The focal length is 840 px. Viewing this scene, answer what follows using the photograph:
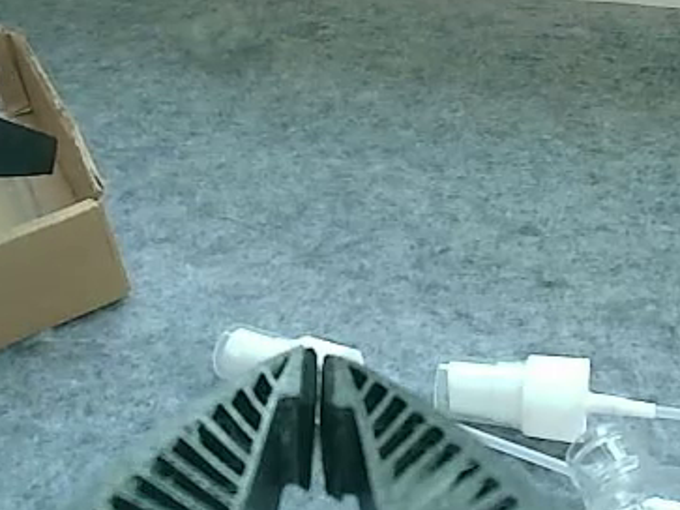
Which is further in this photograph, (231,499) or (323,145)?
(323,145)

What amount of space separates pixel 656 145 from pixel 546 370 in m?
0.144

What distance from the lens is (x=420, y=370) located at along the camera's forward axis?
25.5cm

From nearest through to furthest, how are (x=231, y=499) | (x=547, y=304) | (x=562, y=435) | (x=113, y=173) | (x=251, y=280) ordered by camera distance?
(x=231, y=499), (x=562, y=435), (x=547, y=304), (x=251, y=280), (x=113, y=173)

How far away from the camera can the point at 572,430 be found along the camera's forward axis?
220 mm

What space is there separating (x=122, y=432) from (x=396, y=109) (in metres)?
0.182

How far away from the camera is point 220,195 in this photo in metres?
0.328

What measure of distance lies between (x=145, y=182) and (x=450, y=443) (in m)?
0.257

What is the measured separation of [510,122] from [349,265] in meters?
0.105

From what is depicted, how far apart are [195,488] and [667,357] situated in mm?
188

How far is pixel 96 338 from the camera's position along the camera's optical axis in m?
0.278

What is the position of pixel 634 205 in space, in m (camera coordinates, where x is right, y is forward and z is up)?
(0.107, 0.301, 0.018)

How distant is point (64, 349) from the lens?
0.276 metres

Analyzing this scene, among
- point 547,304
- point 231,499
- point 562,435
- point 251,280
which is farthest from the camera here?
point 251,280

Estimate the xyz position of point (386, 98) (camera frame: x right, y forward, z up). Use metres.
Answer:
(0.021, 0.369, 0.069)

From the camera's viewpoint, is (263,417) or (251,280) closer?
(263,417)

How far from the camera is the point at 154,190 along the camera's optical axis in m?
0.334

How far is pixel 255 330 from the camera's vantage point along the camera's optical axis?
0.274 metres

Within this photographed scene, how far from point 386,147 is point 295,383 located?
0.758ft

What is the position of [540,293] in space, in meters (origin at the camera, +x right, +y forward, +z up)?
(0.065, 0.274, -0.013)

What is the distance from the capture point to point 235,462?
0.106 metres

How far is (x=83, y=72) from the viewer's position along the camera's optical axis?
41.2 cm
